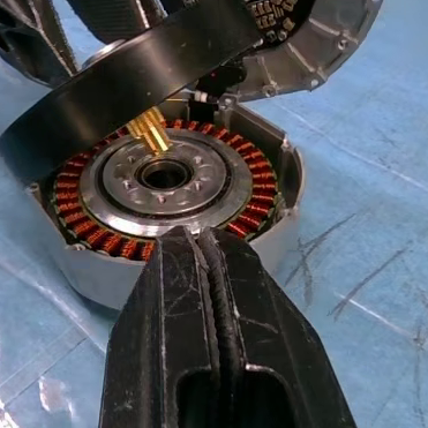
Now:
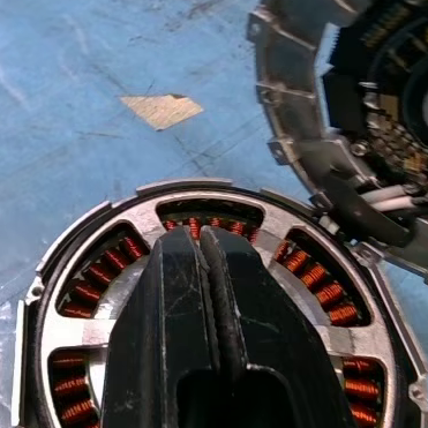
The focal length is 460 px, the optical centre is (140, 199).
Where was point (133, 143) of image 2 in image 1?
hidden
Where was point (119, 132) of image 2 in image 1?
hidden
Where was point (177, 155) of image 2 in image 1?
hidden
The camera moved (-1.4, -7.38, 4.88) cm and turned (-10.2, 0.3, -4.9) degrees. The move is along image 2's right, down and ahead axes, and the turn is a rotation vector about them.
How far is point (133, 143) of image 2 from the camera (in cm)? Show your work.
Same point in image 1: hidden, so can't triangulate
Estimated depth ≈ 18.9 cm
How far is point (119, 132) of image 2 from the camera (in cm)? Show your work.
Same point in image 1: hidden, so can't triangulate
Estimated depth ≈ 19.3 cm
